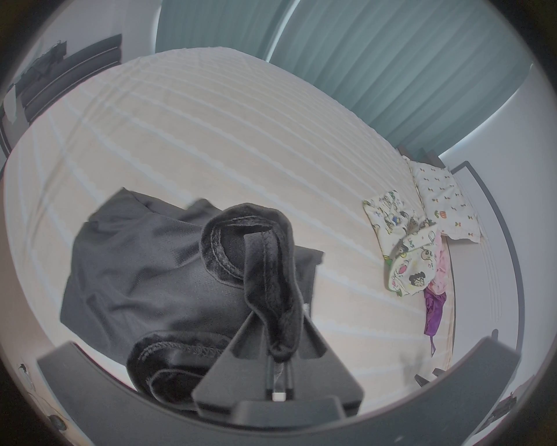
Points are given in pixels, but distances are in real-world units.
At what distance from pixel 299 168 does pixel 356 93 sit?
1285 millimetres

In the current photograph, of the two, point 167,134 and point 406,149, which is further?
point 406,149

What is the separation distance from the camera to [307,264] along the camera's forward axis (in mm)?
214

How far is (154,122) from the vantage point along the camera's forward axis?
0.702 feet

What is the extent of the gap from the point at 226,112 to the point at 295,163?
213mm

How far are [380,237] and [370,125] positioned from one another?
133.7 centimetres

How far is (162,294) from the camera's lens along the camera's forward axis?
0.120 meters

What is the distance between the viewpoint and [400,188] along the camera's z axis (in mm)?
570

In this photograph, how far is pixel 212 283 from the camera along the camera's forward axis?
14.0cm

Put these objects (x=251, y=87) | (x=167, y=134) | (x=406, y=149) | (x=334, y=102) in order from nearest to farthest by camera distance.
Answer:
(x=167, y=134) < (x=251, y=87) < (x=334, y=102) < (x=406, y=149)

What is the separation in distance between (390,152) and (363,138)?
1.154ft

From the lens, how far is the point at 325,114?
55.4cm

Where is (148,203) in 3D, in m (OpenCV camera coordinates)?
(-0.168, -0.026, 0.157)

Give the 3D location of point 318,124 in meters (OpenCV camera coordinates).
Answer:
(0.142, -0.348, 0.464)

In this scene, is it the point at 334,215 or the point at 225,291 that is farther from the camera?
the point at 334,215

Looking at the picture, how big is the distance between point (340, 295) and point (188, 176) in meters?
0.309

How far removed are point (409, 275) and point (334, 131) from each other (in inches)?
21.03

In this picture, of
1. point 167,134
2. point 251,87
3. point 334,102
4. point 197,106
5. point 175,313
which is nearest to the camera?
point 175,313

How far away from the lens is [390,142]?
114.8cm

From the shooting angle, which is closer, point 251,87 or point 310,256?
point 310,256

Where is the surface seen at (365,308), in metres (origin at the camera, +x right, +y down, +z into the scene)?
(0.165, 0.160, 0.236)

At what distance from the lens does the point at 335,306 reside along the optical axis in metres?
0.215

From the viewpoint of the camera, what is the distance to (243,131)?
0.964ft
